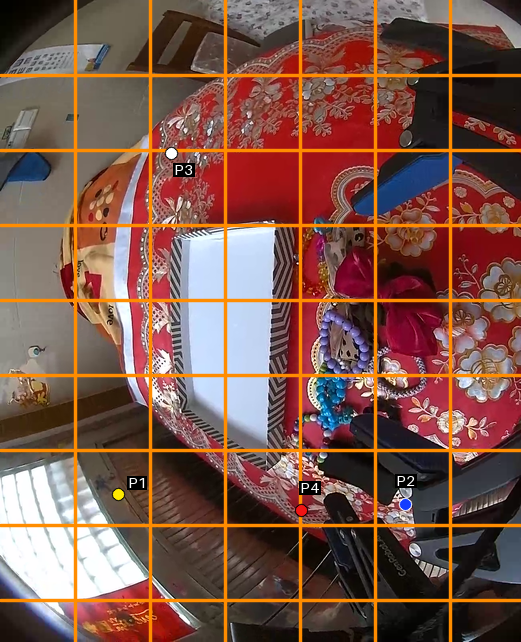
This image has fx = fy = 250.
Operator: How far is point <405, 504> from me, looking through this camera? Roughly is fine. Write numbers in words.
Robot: twenty-two centimetres
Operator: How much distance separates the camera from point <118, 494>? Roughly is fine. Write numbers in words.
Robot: forty-one centimetres
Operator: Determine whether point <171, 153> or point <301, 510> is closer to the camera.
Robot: point <301, 510>
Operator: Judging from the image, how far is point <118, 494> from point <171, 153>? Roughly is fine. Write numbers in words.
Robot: eighty-three centimetres
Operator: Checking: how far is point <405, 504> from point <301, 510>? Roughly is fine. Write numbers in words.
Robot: nineteen centimetres
